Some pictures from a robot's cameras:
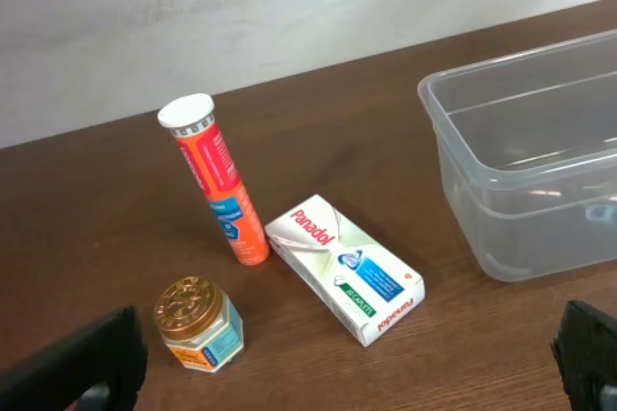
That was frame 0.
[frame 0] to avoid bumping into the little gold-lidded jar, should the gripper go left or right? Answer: right
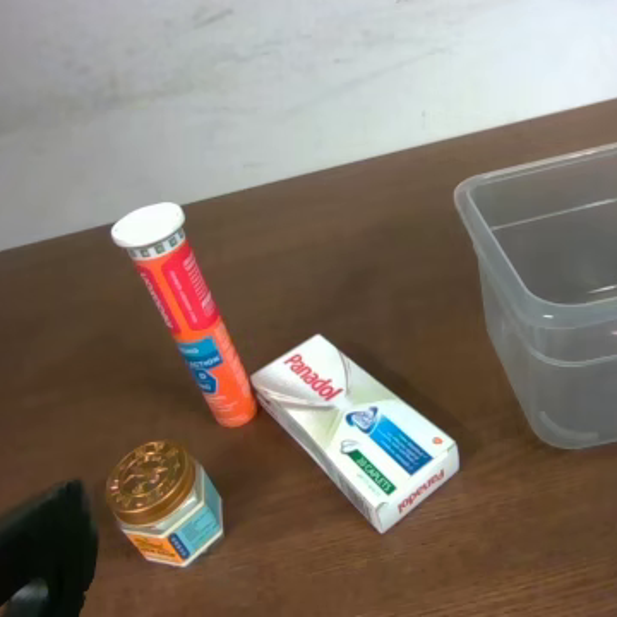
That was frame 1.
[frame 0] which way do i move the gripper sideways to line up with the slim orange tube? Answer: left
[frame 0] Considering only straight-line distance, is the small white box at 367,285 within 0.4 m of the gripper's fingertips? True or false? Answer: True.
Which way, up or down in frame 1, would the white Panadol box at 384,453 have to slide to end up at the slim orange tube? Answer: up
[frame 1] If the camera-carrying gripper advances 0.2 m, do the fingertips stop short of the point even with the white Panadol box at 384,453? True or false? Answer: False.
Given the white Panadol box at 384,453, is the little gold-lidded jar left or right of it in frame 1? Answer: left
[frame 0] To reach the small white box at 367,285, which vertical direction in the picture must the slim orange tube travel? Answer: down
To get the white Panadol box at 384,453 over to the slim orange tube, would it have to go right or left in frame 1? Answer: left
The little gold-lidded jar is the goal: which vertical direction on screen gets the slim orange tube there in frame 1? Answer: down
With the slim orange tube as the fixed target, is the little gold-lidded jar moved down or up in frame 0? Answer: up
